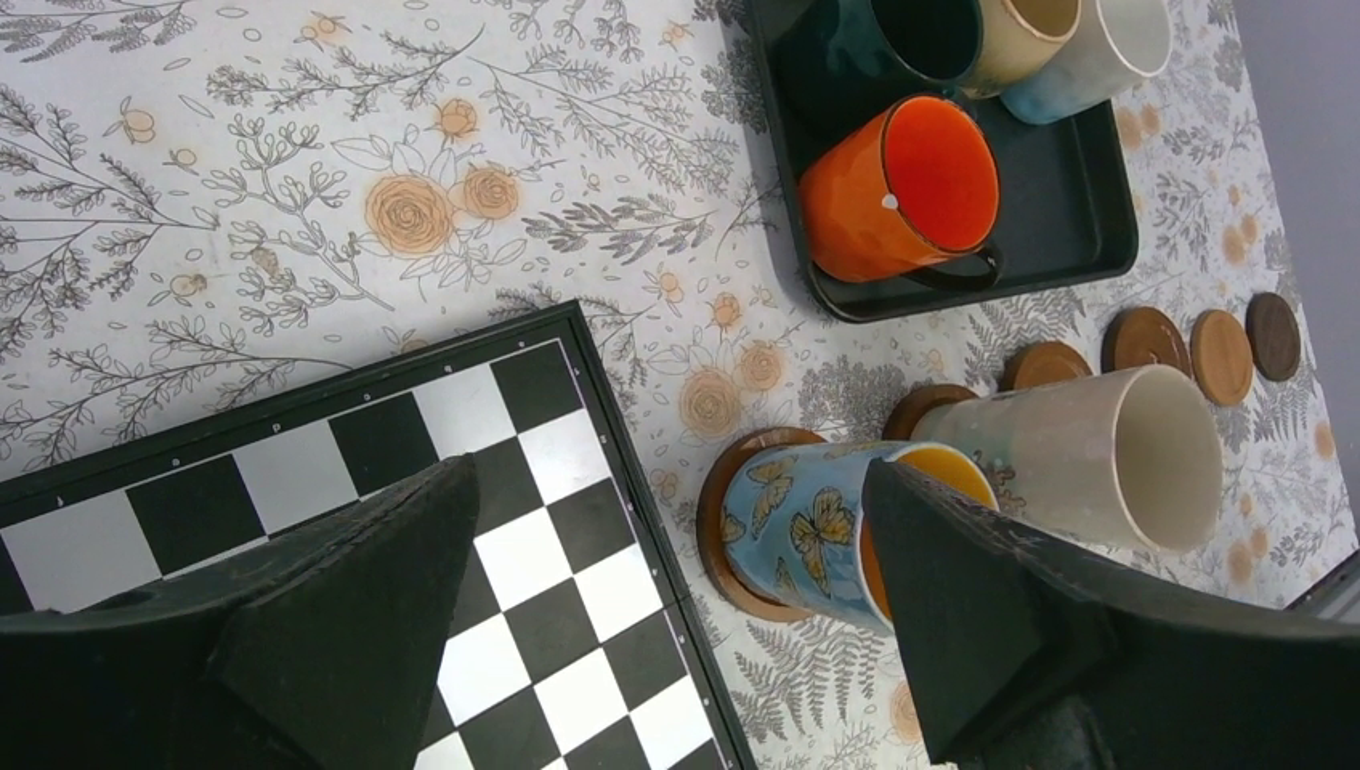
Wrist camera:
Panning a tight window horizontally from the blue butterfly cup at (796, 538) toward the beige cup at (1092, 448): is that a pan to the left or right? right
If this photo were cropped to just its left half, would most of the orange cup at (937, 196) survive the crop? no
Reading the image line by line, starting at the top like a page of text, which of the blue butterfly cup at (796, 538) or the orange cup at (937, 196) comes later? the blue butterfly cup
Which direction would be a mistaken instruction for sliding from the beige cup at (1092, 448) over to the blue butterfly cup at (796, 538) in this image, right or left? right
